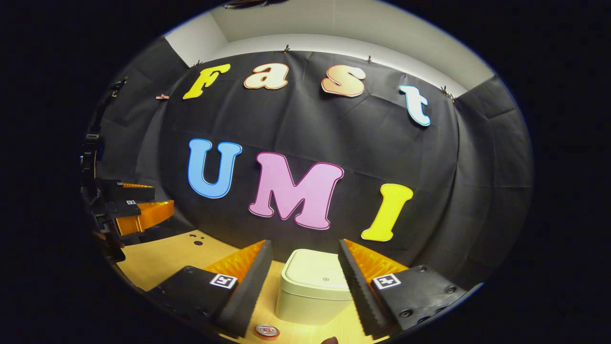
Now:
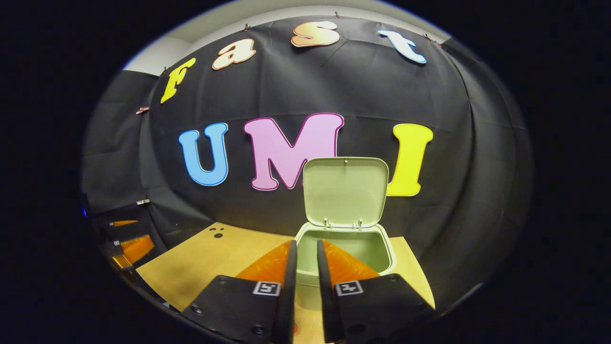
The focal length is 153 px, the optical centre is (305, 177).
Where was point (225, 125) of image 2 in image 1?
[240, 148]
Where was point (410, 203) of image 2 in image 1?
[382, 247]
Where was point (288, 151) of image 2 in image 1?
[290, 188]
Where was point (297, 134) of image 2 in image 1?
[302, 176]
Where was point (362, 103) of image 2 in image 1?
[362, 161]
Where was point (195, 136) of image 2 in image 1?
[207, 147]
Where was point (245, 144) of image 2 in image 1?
[254, 171]
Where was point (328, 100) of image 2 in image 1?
[335, 153]
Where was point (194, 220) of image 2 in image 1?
[177, 222]
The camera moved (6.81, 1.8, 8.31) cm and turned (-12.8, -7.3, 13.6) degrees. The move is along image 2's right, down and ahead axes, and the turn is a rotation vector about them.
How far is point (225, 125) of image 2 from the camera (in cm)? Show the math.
In image 1: (240, 148)
Lens distortion: too large to triangulate
Depth ≈ 50.2 cm
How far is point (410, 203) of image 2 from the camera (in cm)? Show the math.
In image 1: (382, 247)
Lens distortion: too large to triangulate
Depth ≈ 49.0 cm
